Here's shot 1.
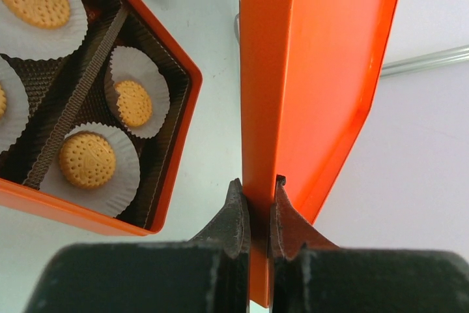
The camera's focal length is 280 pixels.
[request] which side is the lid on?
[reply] Right.
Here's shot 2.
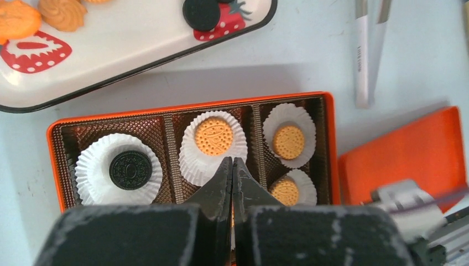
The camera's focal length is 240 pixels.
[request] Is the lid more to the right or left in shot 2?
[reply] Right.
